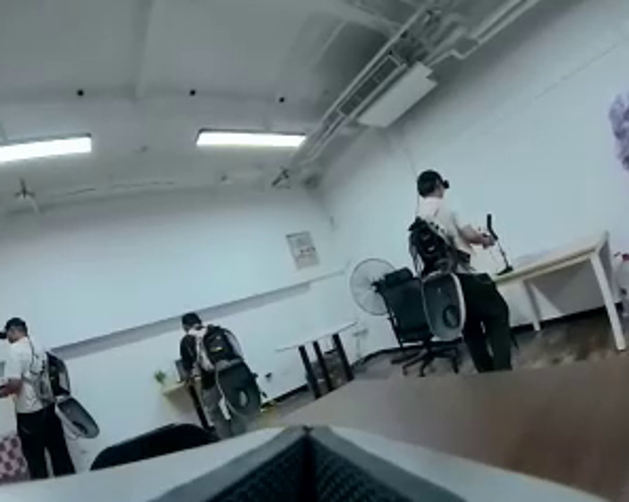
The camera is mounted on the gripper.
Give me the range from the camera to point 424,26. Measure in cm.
250.7 centimeters
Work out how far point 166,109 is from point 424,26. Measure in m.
2.538 meters
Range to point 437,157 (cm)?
341.8 centimeters
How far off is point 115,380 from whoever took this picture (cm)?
289.7 centimeters
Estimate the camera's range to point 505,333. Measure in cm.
188.4 centimeters
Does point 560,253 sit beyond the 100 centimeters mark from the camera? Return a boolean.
true
